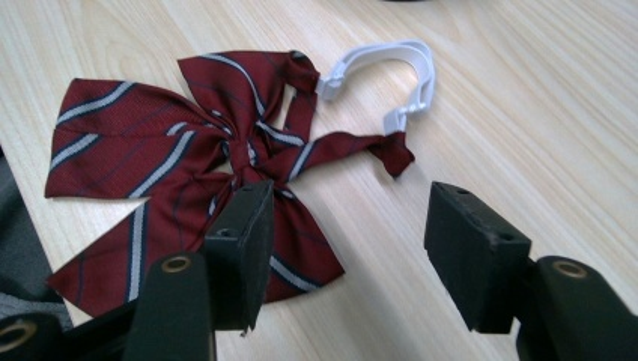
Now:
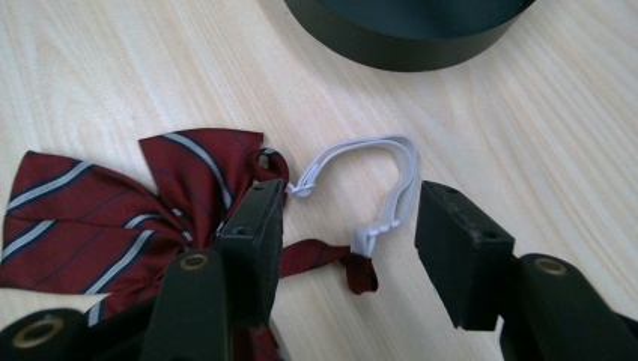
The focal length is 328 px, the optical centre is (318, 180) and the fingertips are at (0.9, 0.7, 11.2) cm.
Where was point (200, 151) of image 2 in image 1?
[236, 65]
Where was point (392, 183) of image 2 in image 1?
[412, 88]
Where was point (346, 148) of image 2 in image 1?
[366, 51]
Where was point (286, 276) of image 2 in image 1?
[320, 166]
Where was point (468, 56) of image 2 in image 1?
out of view
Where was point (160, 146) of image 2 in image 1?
[198, 64]
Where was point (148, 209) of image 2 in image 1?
[188, 116]
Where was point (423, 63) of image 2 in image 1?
out of view
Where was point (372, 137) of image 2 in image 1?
[390, 43]
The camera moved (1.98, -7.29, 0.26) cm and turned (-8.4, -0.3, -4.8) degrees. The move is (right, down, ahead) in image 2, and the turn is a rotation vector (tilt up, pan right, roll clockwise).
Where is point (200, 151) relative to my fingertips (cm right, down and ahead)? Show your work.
Match in image 1: (236, 65)
Lens distortion: small
With the camera's turn undone = (236, 65) rotated by (8.4, 0.3, 4.8) degrees = (245, 1)
Shift in y = 1 - 151 = -150 px
Pixels from centre = 1 - 180 = -179 px
Depth = (focal length * move down - pixels from centre * move ahead) / shift = (328 * (-7.29) - (-179) * 0.26) / (-150) = (-2391.12 - (-46.54)) / (-150) = -2344.58 / (-150) = 15.6 cm
Right of the camera = (x - centre x) * depth / focal length = (200 - 318) * 15.6 / 328 = -5.6 cm
Down from the camera = (y - centre y) * depth / focal length = (151 - 180) * 15.6 / 328 = -1.4 cm
Offset = (right, down, depth) - fingertips = (-5.6, -1.4, 15.6) - (0.9, 0.7, 11.2) = (-6.5, -2.1, 4.4) cm
Would the fingertips close on that exact spot? no
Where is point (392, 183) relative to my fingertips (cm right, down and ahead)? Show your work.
Match in image 1: (412, 88)
Lens distortion: small
With the camera's turn undone = (412, 88) rotated by (8.4, 0.3, 4.8) degrees = (429, 42)
Shift in y = 42 - 183 = -141 px
Pixels from centre = 42 - 180 = -138 px
Depth = (focal length * move down - pixels from centre * move ahead) / shift = (328 * (-7.29) - (-138) * 0.26) / (-141) = (-2391.12 - (-35.88)) / (-141) = -2355.24 / (-141) = 16.7 cm
Right of the camera = (x - centre x) * depth / focal length = (392 - 318) * 16.7 / 328 = 3.8 cm
Down from the camera = (y - centre y) * depth / focal length = (183 - 180) * 16.7 / 328 = 0.2 cm
Offset = (right, down, depth) - fingertips = (3.8, 0.2, 16.7) - (0.9, 0.7, 11.2) = (2.9, -0.5, 5.5) cm
Would the fingertips close on that exact spot? no
